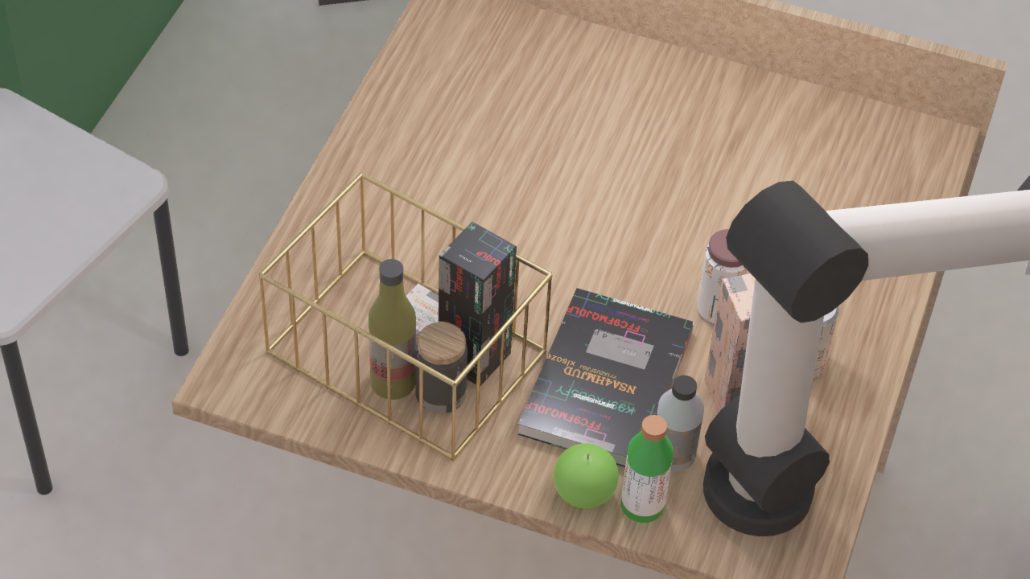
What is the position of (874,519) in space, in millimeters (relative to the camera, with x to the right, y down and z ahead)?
(642, 411, 3652)

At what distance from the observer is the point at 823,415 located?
2683 millimetres

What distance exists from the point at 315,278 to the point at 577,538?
0.51 meters

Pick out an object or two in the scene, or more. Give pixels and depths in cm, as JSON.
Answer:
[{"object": "book", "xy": [604, 374], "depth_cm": 268.3}]

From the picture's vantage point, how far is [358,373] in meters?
2.61

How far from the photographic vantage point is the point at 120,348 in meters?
3.84

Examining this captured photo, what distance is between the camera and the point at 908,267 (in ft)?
7.38

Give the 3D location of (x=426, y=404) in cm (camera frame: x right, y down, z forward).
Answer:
(-11.4, 15.0, 264.9)

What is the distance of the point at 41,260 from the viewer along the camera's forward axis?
3.37 metres

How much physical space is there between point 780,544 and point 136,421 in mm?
1563

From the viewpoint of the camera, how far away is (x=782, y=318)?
225.2 cm

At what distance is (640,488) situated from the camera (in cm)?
250.9

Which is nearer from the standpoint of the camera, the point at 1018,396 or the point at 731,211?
the point at 731,211

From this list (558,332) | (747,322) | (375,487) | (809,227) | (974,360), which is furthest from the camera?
(974,360)

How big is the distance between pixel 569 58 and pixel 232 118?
1317mm

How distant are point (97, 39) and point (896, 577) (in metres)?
1.88

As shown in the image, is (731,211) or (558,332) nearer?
(558,332)

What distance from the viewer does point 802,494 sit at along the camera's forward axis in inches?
99.99
